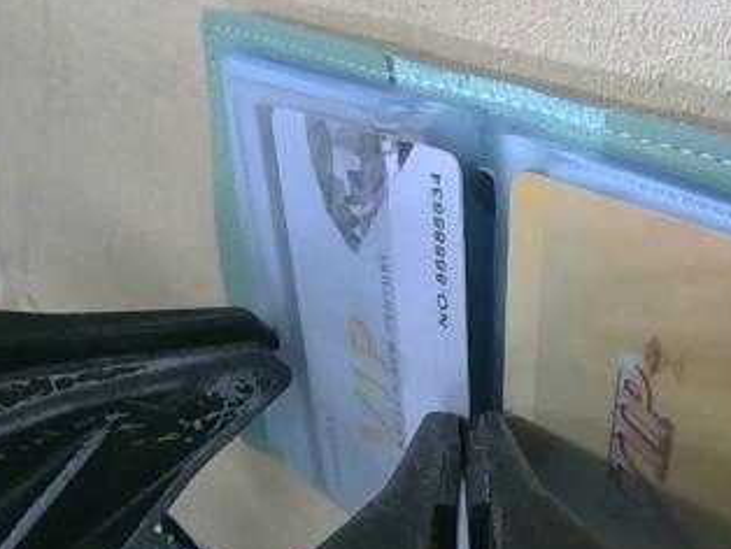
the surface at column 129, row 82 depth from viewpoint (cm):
24.0
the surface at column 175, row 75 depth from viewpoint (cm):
22.1
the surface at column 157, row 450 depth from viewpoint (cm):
18.3
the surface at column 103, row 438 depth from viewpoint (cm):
17.6
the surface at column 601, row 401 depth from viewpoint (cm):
13.0
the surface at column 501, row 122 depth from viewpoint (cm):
13.7
